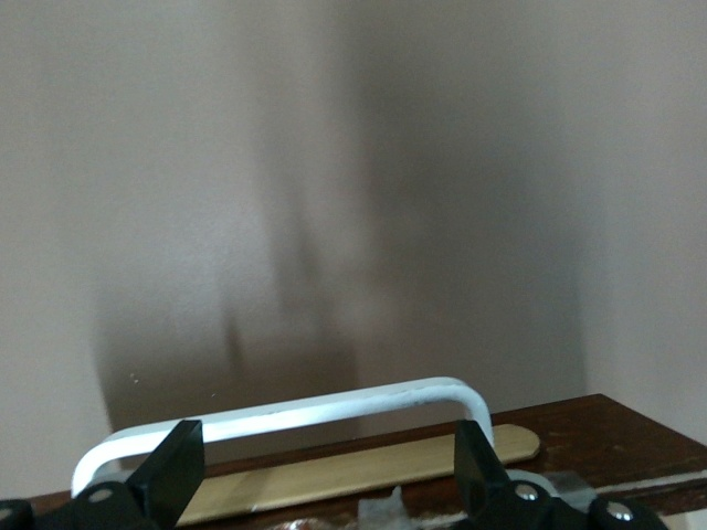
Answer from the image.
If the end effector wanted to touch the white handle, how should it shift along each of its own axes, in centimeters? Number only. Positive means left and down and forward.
+0.8, -0.3, +1.1
